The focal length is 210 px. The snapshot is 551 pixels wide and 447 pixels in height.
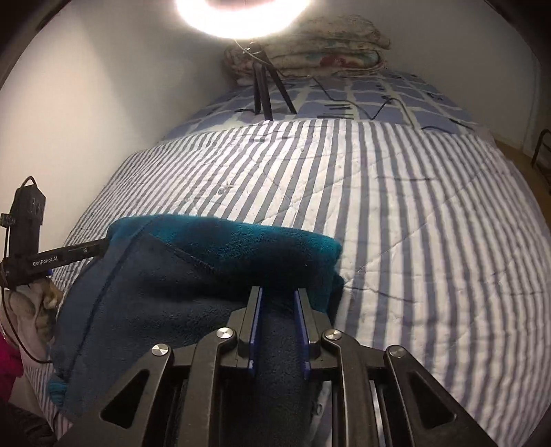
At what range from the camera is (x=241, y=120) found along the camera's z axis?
19.25 inches

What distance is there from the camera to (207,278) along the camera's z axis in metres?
0.123

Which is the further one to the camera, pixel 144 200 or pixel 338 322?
pixel 144 200

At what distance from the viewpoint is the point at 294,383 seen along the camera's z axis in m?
0.080

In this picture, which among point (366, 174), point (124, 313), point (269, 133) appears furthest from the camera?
point (269, 133)

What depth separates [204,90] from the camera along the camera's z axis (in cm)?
70.5

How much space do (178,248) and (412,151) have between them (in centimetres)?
33.1

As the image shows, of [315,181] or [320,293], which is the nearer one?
[320,293]

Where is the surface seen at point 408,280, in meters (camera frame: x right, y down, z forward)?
(0.113, 0.038, 0.153)

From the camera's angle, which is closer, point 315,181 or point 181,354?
point 181,354

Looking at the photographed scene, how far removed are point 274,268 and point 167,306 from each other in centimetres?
7.2

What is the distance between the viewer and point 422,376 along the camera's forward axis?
4.5 cm

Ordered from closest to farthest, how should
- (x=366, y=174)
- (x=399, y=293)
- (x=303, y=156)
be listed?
(x=399, y=293) → (x=366, y=174) → (x=303, y=156)

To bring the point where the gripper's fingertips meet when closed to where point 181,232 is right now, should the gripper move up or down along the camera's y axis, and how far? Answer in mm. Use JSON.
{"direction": "up", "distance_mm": 39}

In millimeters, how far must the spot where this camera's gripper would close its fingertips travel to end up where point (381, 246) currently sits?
114

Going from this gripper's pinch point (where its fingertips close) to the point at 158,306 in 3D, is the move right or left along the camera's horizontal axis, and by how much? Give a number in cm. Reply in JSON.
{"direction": "left", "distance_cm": 7.6}

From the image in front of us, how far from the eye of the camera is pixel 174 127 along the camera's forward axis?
2.068ft

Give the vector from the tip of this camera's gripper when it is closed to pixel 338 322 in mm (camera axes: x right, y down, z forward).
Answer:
(47, 31, 22)

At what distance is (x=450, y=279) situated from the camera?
135 mm

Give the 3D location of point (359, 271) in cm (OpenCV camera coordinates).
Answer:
(7.2, 3.0, 17.3)

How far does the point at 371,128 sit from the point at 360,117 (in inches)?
3.54

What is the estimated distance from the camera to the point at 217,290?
4.79 inches

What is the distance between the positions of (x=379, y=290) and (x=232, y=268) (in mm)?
120

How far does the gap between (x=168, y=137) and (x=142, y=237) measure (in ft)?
1.983

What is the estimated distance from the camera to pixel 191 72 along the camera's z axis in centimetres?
61.3

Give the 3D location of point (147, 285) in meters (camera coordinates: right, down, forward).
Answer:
(-0.087, 0.033, 0.121)

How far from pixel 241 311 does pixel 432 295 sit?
151 mm
